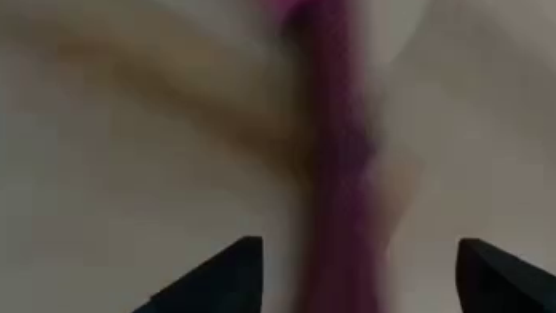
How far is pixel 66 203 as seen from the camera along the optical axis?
11.8 centimetres

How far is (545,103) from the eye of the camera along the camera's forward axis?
0.152 metres

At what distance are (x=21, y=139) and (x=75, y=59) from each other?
2.0 cm

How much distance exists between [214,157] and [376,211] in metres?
0.048

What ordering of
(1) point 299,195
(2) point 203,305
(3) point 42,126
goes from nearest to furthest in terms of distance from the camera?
1. (2) point 203,305
2. (3) point 42,126
3. (1) point 299,195

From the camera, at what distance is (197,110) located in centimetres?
12.3

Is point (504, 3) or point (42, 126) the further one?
point (504, 3)

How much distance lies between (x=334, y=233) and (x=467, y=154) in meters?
0.046

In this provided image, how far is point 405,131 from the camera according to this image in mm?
140

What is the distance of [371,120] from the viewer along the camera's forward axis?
0.448 ft

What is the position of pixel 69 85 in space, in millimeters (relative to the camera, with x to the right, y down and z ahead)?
(-44, -15, 114)

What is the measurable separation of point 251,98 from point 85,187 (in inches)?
1.69

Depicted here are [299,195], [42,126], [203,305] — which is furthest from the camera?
[299,195]

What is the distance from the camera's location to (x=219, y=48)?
0.397ft

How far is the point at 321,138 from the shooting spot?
0.437 ft

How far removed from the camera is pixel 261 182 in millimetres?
131

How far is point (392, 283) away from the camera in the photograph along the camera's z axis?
150mm

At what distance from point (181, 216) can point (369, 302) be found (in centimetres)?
6.2

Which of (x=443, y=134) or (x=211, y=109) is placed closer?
(x=211, y=109)

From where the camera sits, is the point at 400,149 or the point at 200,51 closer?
the point at 200,51

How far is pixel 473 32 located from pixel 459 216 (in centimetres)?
5.4

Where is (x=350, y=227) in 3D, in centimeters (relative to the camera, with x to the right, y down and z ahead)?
(2.0, 2.0, 14.2)

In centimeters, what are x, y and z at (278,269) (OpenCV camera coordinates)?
(0.0, 3.0, 13.8)
